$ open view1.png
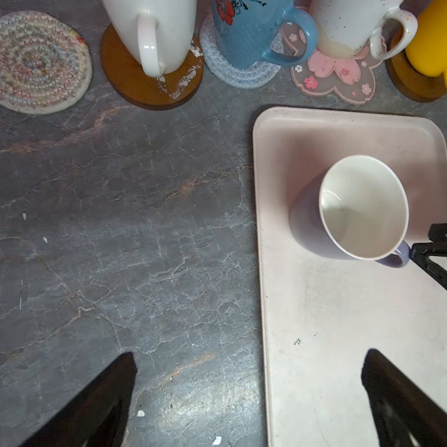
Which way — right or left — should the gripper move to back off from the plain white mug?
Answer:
right
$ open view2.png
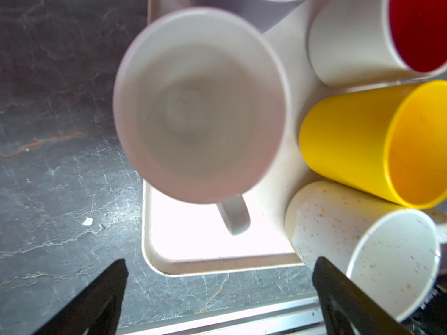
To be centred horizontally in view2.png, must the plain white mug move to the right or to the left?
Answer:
left
